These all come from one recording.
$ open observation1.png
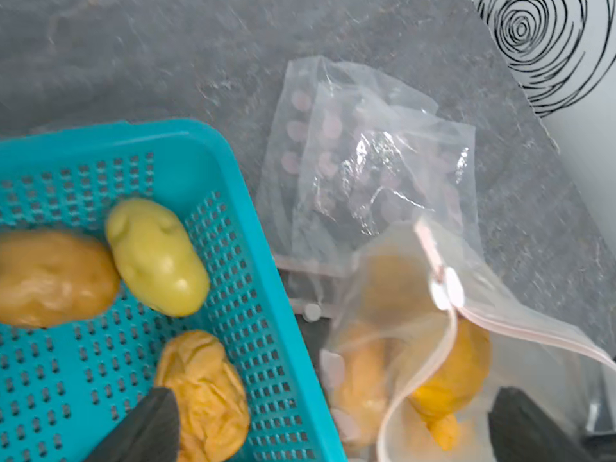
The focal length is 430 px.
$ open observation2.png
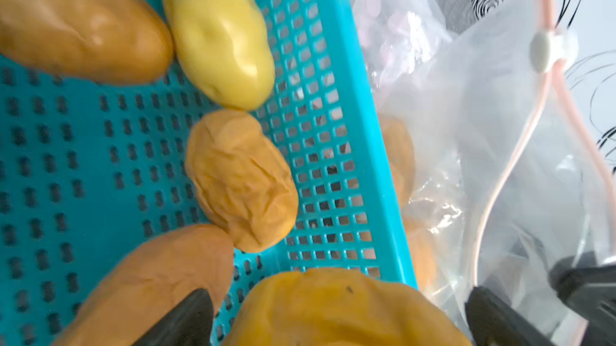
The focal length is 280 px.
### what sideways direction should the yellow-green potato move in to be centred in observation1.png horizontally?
right

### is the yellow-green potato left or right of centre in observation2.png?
left

